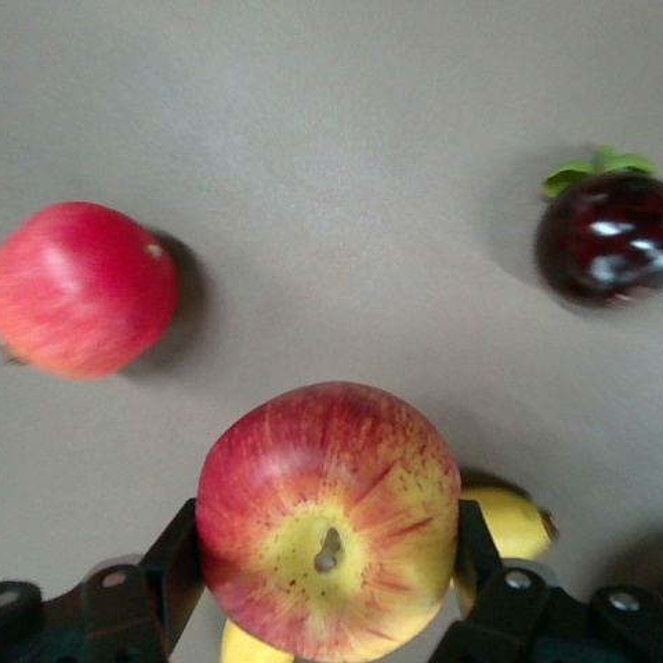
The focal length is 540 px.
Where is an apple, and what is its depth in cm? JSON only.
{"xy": [328, 507], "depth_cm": 12.7}
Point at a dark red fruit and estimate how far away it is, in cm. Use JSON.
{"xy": [613, 238], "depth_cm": 20.6}
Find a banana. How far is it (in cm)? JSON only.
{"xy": [521, 528], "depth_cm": 23.9}
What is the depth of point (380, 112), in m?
0.259
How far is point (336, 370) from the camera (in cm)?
27.4
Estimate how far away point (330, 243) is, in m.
0.268
